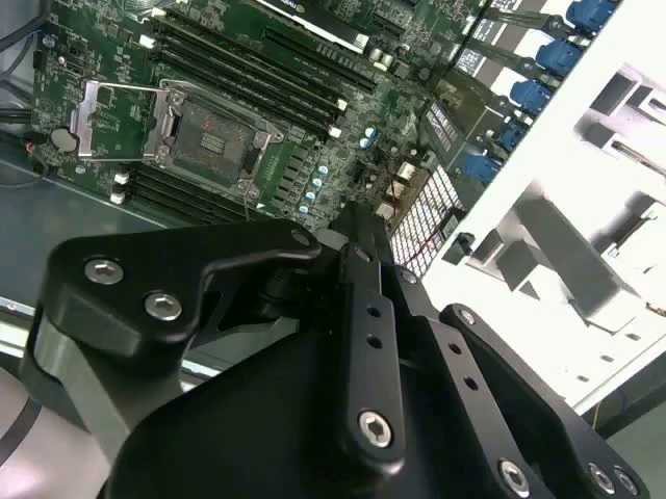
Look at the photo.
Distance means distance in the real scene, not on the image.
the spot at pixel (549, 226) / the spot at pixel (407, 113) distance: 155 millimetres
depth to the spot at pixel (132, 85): 291 millimetres
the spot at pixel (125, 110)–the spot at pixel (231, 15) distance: 117 millimetres
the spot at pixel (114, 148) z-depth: 347 millimetres
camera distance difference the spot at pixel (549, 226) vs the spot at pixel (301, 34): 51 millimetres
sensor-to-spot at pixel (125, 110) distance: 331 millimetres
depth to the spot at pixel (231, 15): 292 millimetres
